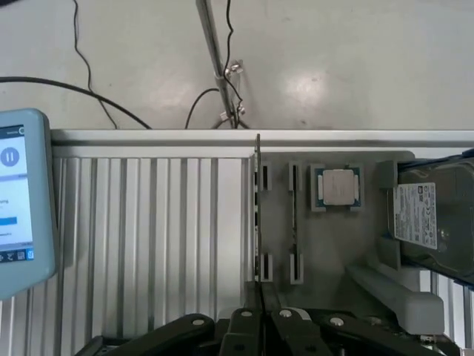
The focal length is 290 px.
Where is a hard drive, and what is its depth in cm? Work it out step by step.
Location: (425, 215)
Edge pixels: (431, 160), (431, 269)
Apparent size = 269 - 160 = 109 px
True size ≈ 10.4 cm
Depth = focal length · true size / apparent size = 290 · 10.4 / 109 = 27.7 cm
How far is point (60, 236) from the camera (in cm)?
38.1
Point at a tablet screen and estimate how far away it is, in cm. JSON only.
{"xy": [15, 200], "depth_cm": 34.8}
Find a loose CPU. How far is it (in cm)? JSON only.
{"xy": [338, 185], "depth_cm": 35.2}
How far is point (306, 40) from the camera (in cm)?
127.0
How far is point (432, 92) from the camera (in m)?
1.239
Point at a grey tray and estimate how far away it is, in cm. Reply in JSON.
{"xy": [326, 245], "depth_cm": 36.4}
